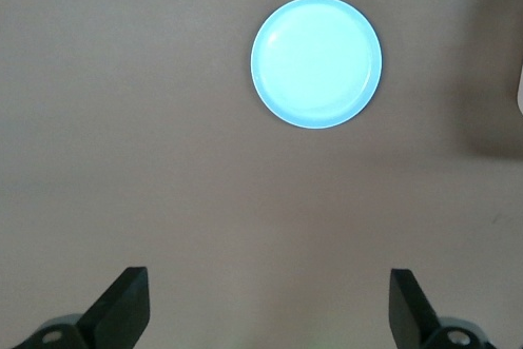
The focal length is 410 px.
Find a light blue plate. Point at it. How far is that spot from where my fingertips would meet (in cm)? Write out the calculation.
Where the fingertips would meet: pixel (268, 291), depth: about 16.4 cm
Light blue plate: pixel (315, 54), depth: about 58.7 cm
Ahead = object depth - fingertip depth = 58.7 - 16.4 = 42.3 cm
Right of the fingertips: about 4.1 cm
Down from the fingertips: about -18.2 cm
Straight-line distance = sqrt(ahead^2 + right^2 + down^2) = sqrt(42.3^2 + 4.1^2 + (-18.2)^2) = 46.2 cm
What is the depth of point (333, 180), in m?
0.638
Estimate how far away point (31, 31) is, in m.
0.606
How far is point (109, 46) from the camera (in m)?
0.607
